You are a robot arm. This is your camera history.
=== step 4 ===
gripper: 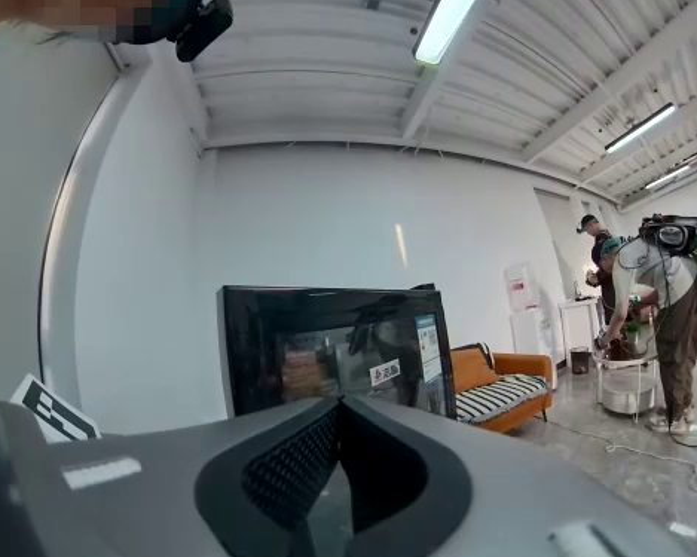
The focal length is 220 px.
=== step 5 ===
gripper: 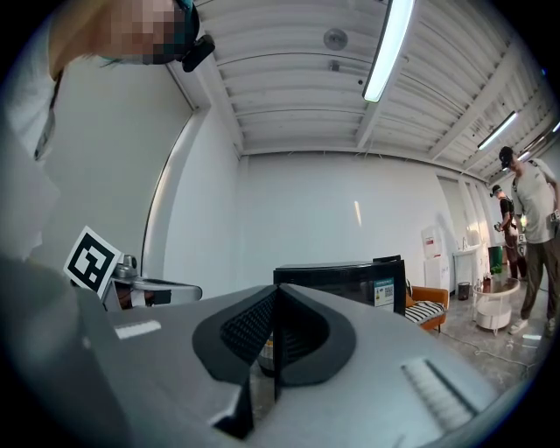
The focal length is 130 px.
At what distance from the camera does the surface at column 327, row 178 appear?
1.84 metres
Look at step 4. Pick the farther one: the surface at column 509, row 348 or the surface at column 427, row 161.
the surface at column 427, row 161
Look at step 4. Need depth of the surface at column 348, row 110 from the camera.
1.81 metres
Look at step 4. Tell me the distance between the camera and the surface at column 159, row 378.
0.91 metres
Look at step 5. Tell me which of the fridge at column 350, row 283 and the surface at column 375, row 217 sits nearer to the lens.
the fridge at column 350, row 283
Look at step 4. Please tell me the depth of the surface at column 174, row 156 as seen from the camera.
1.24 metres
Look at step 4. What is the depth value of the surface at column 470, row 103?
1.74 metres
